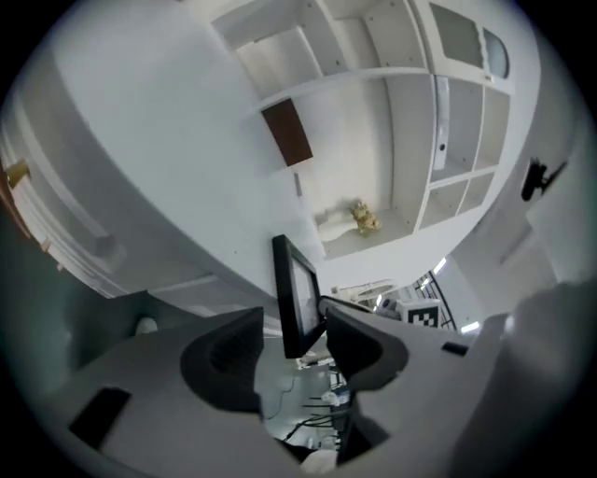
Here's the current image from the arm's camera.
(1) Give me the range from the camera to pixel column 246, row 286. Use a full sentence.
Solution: Relative to the camera, pixel column 246, row 286 sits at a depth of 9.3 centimetres.
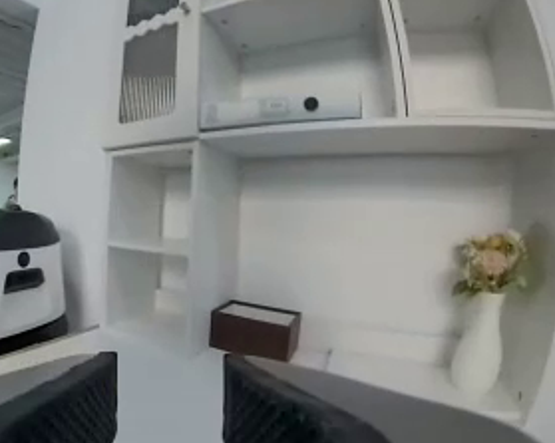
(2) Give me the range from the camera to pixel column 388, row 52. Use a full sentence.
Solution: Relative to the camera, pixel column 388, row 52 sits at a depth of 53.6 centimetres.
